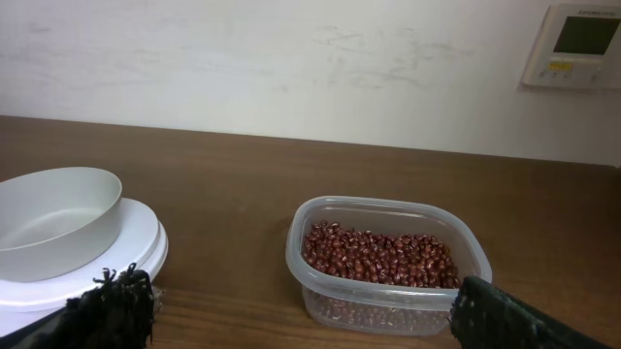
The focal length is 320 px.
Which way to the white bowl @ (59, 203) from the tool tip, left or right? Tell me briefly.
Easy: left.
Robot, how far forward along the tool axis is the white bowl @ (59, 203) from your fingertips, in centimeters? A rough figure will do. Tell me briefly.
About 20 centimeters along the axis.
